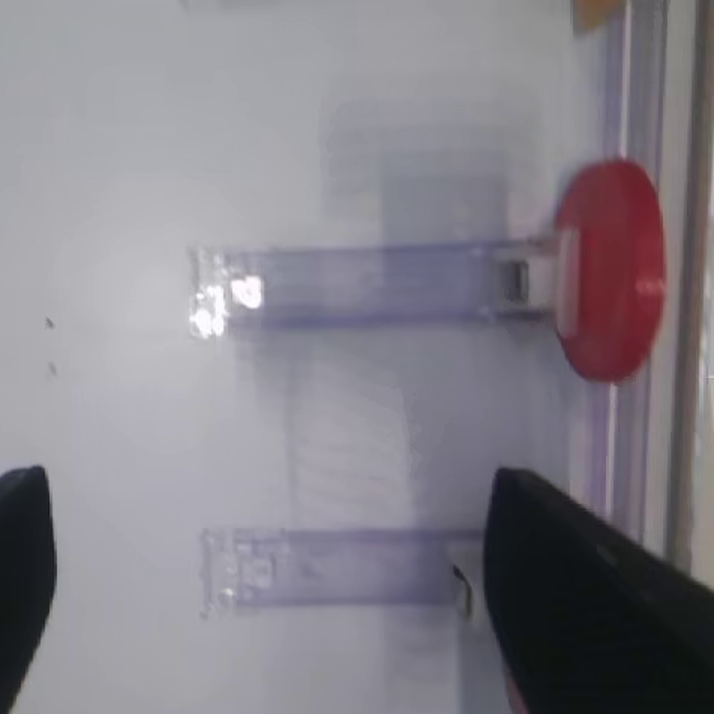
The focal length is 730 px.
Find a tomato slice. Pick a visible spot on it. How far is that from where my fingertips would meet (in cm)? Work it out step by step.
Where the fingertips would meet: at (268, 496), depth ≈ 12.1 cm
Tomato slice: at (609, 267), depth ≈ 25.2 cm
Ahead = object depth − fingertip depth = 25.2 − 12.1 = 13.1 cm
Right of the fingertips ≈ 11.7 cm
Down from the fingertips ≈ -4.8 cm
Straight-line distance = √(ahead² + right² + down²) = √(13.1² + 11.7² + (-4.8)²) = 18.2 cm
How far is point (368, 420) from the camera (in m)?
0.321
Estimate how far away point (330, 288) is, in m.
0.314
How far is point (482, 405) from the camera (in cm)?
31.7
